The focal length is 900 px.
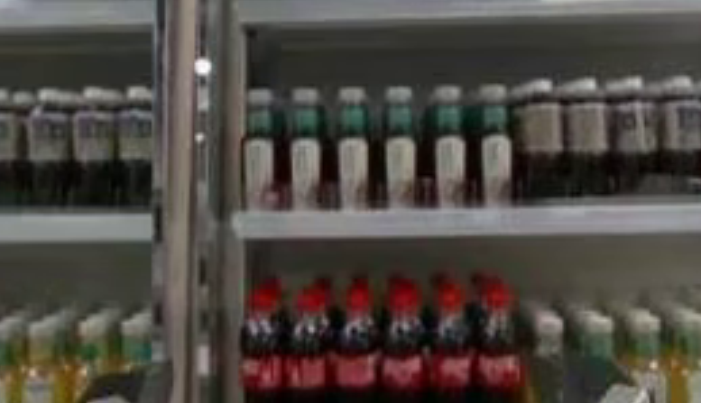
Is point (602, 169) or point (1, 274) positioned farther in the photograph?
point (1, 274)

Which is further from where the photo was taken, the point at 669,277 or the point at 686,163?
the point at 669,277

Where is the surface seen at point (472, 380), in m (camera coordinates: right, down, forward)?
(0.178, 0.261, 1.327)

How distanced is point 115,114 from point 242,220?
0.881 ft

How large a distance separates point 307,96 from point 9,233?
49.2 cm

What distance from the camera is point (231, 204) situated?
1.362 m

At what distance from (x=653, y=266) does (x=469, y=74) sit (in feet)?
1.600

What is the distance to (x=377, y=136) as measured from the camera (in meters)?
1.385

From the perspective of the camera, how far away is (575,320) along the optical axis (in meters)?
1.351

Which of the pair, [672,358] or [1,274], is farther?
[1,274]

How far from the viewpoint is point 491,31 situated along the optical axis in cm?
148.6

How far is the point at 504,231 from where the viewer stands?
1.338 metres

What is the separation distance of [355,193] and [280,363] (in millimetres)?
277

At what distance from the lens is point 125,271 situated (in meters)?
1.644

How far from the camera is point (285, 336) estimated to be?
1354 millimetres

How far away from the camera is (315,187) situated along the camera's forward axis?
1365 mm

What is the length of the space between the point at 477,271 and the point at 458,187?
1.055 ft

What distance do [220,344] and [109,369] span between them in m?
0.177

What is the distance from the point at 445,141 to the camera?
1356mm

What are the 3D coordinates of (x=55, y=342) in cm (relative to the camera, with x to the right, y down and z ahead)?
(-44.3, 21.1, 134.5)

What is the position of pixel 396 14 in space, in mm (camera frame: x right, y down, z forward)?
(72, -291, 1397)
